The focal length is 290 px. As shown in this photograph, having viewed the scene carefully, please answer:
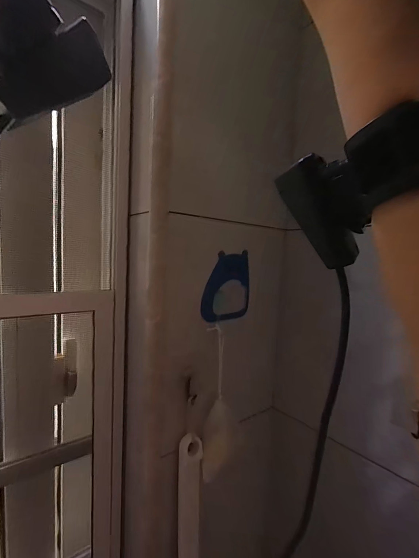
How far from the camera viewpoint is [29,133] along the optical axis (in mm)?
318

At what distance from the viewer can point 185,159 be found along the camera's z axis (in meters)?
0.33

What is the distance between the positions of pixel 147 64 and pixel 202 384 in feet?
1.30

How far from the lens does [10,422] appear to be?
0.34 m

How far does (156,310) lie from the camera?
338 mm

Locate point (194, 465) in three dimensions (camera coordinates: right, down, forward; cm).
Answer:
(-2.1, 24.6, 37.2)

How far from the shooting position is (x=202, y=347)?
0.38 m

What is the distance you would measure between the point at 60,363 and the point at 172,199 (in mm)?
266

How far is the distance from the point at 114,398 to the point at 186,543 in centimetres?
21.2

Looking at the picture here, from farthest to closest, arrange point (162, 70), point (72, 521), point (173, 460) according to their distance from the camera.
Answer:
1. point (72, 521)
2. point (173, 460)
3. point (162, 70)

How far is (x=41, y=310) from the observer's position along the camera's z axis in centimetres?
35.3

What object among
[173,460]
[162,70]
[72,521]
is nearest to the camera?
[162,70]

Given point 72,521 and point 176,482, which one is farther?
point 72,521

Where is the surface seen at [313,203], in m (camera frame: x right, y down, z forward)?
(0.065, -0.047, 0.183)

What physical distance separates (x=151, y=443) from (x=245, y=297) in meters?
0.23

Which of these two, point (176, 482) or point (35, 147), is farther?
point (176, 482)

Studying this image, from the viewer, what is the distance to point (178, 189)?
1.101 feet

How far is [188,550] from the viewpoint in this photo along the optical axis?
14.67 inches

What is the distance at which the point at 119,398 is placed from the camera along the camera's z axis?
0.39 m

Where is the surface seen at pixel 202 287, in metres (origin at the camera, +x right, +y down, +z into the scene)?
(-0.010, 0.012, 0.377)

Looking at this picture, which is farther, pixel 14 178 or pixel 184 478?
pixel 184 478

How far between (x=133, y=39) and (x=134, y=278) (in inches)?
11.58

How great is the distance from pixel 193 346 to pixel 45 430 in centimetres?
22.2
